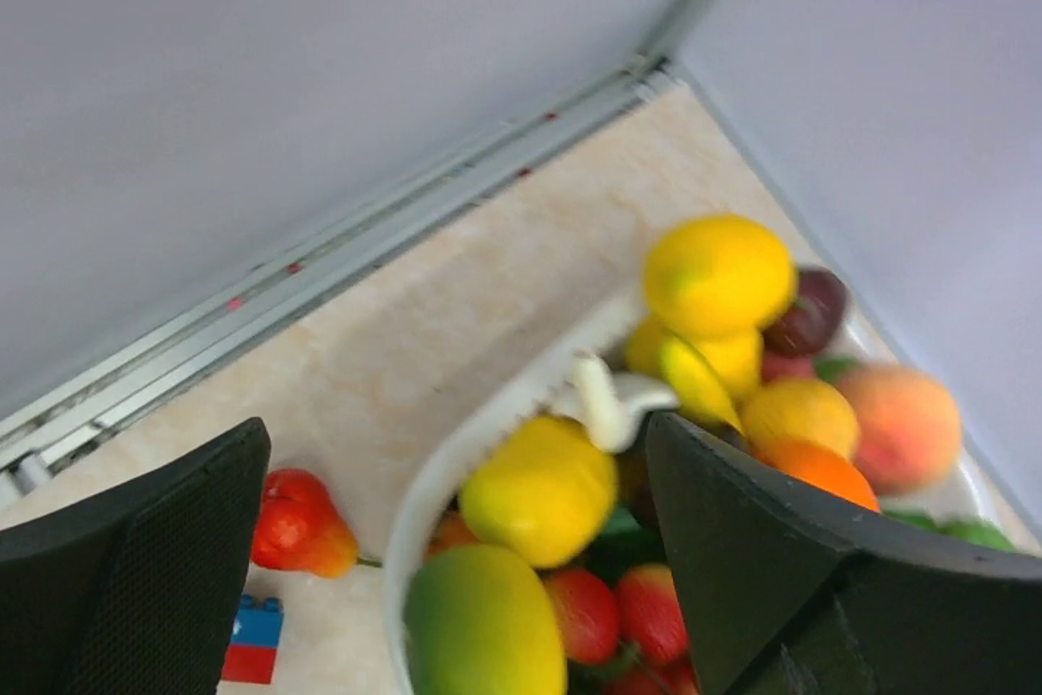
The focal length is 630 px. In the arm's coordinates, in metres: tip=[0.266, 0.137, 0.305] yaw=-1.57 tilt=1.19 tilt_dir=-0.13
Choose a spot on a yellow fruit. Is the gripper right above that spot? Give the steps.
Yellow fruit: at (718, 268)
Where the gripper would land: (334, 497)
Offset right in the picture ≈ 0.147 m
Offset up in the picture ≈ 0.094 m
Picture right, in the arm's axes = (cos(yaw), sin(yaw)) = (cos(-1.57), sin(-1.57)) = (0.001, -1.000)
Picture up, in the arm's axes = (-sin(yaw), cos(yaw)) = (1.000, 0.001)
Move = offset right · picture right + offset up · picture up = 0.147 · (0.001, -1.000) + 0.094 · (1.000, 0.001) = (0.094, -0.147) m
Target = tip + move = (0.266, 0.137) + (0.094, -0.147) = (0.360, -0.010) m
Distance to move = √(0.094² + (-0.147)²) = 0.174 m
Lined up (within 0.02 m)? 0.174 ≥ 0.02, so no
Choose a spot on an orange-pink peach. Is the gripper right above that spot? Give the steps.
Orange-pink peach: at (909, 419)
Where the gripper would land: (334, 497)
Offset right in the picture ≈ 0.291 m
Offset up in the picture ≈ 0.038 m
Picture right, in the arm's axes = (cos(yaw), sin(yaw)) = (cos(-1.57), sin(-1.57)) = (0.001, -1.000)
Picture up, in the arm's axes = (-sin(yaw), cos(yaw)) = (1.000, 0.001)
Move = offset right · picture right + offset up · picture up = 0.291 · (0.001, -1.000) + 0.038 · (1.000, 0.001) = (0.038, -0.291) m
Target = tip + move = (0.266, 0.137) + (0.038, -0.291) = (0.304, -0.154) m
Distance to move = √(0.038² + (-0.291)²) = 0.293 m
Lined up (within 0.02 m)? 0.293 ≥ 0.02, so no
